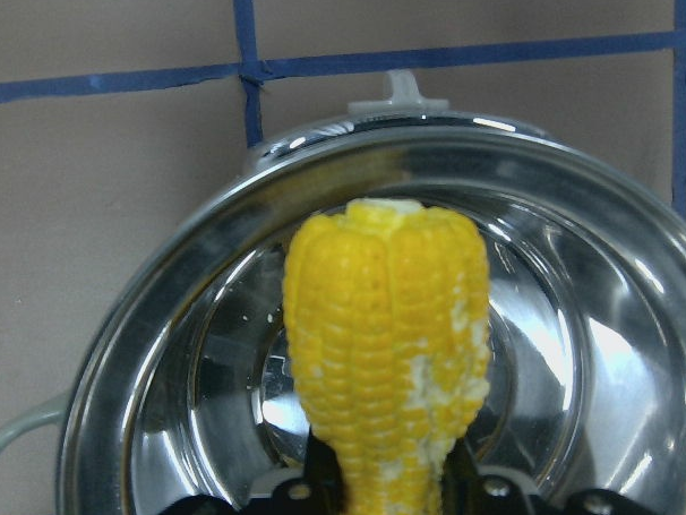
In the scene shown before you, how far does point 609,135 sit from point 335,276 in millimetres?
248

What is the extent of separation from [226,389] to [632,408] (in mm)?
184

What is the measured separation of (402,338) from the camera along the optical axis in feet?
0.391

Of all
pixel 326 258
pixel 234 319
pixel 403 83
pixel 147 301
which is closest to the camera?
pixel 326 258

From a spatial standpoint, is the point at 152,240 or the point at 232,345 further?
the point at 152,240

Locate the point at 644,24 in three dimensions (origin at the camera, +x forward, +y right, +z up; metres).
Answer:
(0.292, 0.168, 0.130)

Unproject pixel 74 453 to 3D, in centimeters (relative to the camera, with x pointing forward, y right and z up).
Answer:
(15.9, -8.2, -5.9)

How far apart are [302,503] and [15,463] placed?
10.34 inches

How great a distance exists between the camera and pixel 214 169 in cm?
28.0

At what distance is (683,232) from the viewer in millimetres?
169

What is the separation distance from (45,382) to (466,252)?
26.3cm

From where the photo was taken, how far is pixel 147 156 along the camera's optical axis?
27.5 centimetres

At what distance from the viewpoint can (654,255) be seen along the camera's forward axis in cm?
17.6

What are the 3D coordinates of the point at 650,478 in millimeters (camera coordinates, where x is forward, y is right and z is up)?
(216, 127, -91)

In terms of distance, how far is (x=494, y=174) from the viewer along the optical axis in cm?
16.6

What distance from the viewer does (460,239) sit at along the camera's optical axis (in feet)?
0.402

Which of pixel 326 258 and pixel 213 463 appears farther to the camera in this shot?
pixel 213 463

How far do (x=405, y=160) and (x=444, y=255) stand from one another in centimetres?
5.0

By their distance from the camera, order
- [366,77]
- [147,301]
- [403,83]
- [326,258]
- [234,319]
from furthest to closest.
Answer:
[366,77] > [234,319] > [403,83] > [147,301] > [326,258]

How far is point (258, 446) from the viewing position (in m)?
0.261

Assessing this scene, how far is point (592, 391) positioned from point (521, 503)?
168mm

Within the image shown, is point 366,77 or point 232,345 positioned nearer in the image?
point 232,345

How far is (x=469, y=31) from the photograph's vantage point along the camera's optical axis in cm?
28.3
